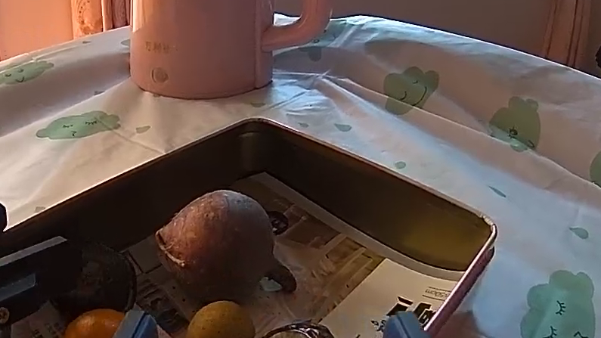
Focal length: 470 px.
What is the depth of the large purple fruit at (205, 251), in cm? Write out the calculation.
True size ≈ 4.8 cm
Endpoints: (161, 259), (274, 239)
Size in the image = √((274 − 161)² + (259 − 239)²) = 115 px
Distance from the camera = focal length × true size ÷ size in the image = 470 × 4.8 ÷ 115 = 19.6 cm
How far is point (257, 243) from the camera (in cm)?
18.9
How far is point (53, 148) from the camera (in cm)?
32.4
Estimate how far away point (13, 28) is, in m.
0.893
